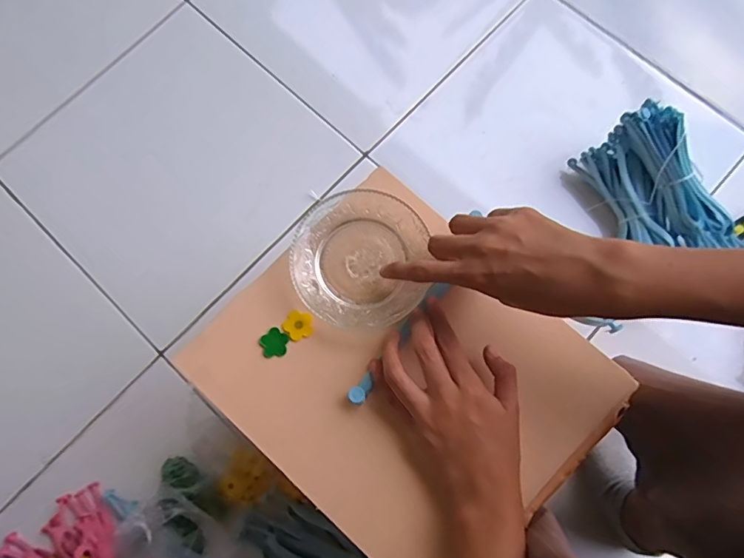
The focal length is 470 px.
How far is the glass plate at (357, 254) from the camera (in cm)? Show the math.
Opposite edges: (288, 256), (429, 256)
True span ≈ 11.7 cm
Apparent span = 429 − 288 = 141 px
Distance = focal length × true span ÷ apparent span = 470 × 11.7 ÷ 141 = 39.0 cm
